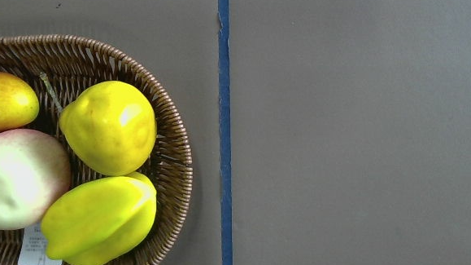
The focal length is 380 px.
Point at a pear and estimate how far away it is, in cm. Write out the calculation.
Pixel: (109, 127)
Edge pixels: (82, 93), (143, 163)
Size in the image = sqrt((143 - 82)**2 + (163 - 93)**2) = 93 px
Real size ~ 7.3 cm
Distance = focal length * real size / size in the image = 380 * 7.3 / 93 = 29.8 cm
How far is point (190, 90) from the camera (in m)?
0.354
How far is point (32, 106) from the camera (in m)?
0.324
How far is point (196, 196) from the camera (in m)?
0.357
